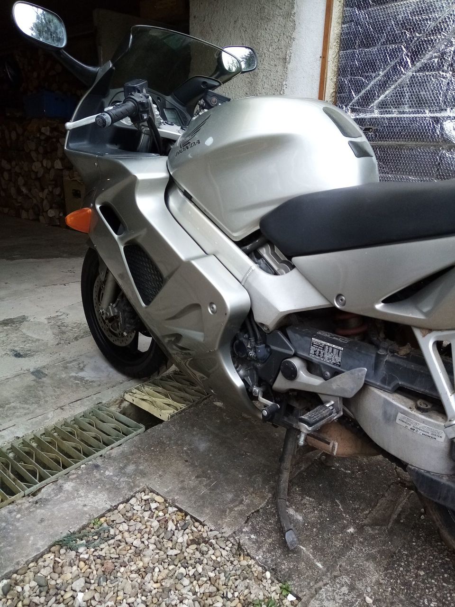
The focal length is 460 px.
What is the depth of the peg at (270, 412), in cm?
112.6
